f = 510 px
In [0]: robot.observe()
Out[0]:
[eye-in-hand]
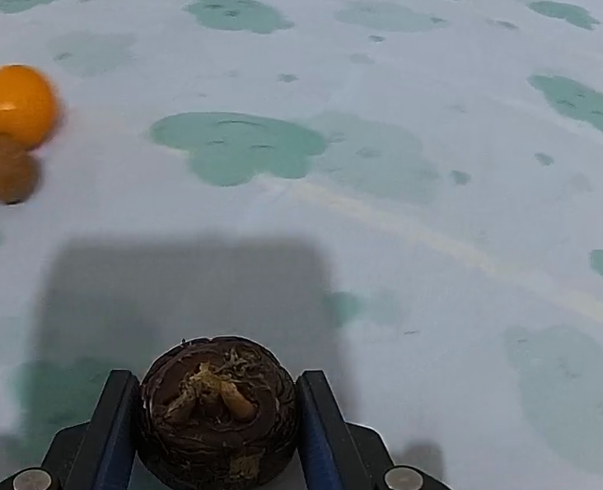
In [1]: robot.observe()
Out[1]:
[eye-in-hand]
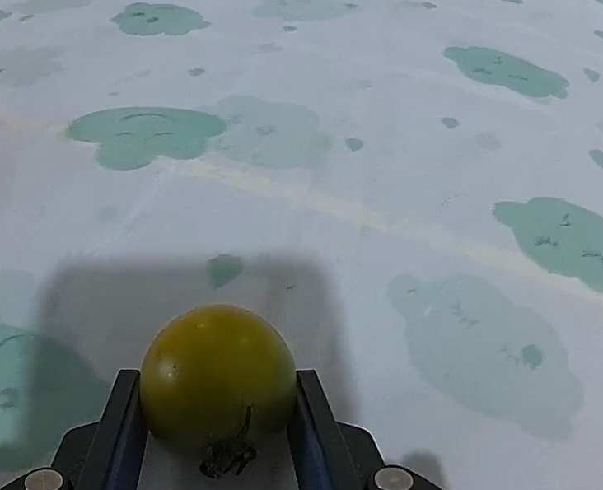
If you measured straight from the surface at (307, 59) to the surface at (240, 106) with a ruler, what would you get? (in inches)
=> approx. 2.1 inches
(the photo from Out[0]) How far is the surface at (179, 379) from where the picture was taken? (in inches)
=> approx. 4.0 inches
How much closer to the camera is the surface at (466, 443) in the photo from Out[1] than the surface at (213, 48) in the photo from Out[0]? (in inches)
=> 4.7 inches
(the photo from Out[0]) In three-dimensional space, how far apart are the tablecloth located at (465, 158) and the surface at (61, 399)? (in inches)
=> approx. 6.7 inches
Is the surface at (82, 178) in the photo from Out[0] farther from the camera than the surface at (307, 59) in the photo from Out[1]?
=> no
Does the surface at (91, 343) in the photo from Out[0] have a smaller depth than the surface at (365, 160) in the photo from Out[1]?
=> yes
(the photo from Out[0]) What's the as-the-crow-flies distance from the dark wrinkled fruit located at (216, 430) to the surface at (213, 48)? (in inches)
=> approx. 8.0 inches
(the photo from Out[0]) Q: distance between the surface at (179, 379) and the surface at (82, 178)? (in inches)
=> approx. 4.3 inches
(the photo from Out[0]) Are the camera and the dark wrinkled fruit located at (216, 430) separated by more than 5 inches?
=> no
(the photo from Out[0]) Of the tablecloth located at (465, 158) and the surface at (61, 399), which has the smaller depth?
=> the surface at (61, 399)
